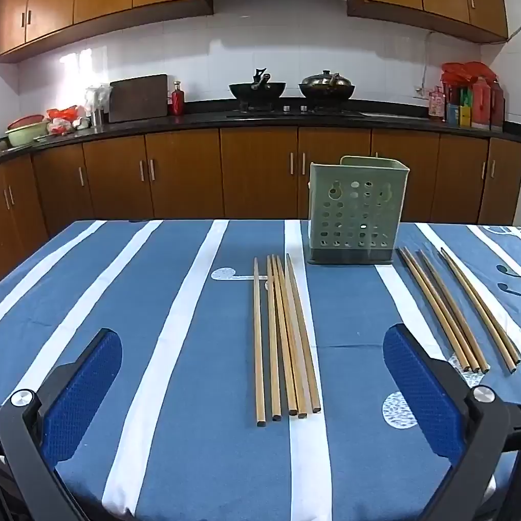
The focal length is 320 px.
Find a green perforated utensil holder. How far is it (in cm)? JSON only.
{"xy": [357, 196], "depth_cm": 39.6}
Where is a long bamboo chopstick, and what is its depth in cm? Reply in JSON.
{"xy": [459, 318], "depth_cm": 30.2}
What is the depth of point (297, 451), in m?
0.19
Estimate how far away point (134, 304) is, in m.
0.36
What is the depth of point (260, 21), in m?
1.70
